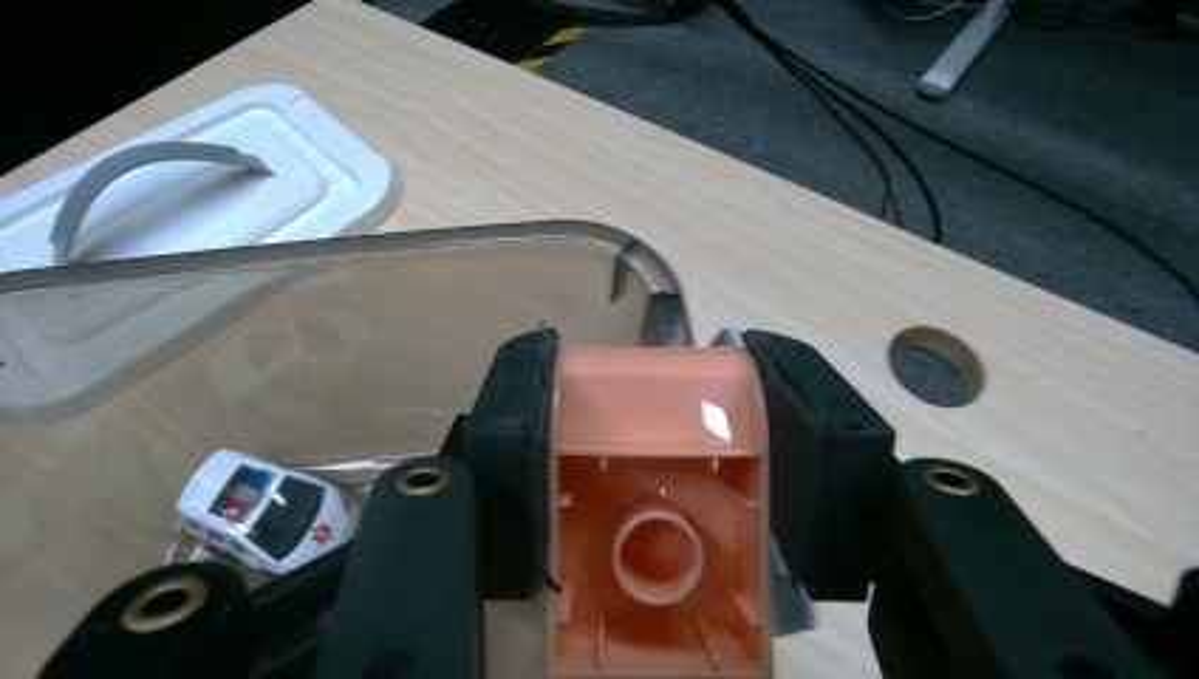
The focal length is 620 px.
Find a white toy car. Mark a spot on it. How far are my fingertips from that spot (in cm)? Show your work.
Where the fingertips would meet: pixel (647, 375), depth ≈ 11.2 cm
White toy car: pixel (264, 513), depth ≈ 23.7 cm
Forward = object depth - fingertip depth = 23.7 - 11.2 = 12.5 cm
Right of the fingertips ≈ -13.8 cm
Down from the fingertips ≈ 6.1 cm
Total distance = √(forward² + right² + down²) = √(12.5² + (-13.8)² + 6.1²) = 19.6 cm
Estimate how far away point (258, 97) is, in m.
0.429
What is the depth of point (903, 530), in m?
0.065
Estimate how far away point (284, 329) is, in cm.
22.1
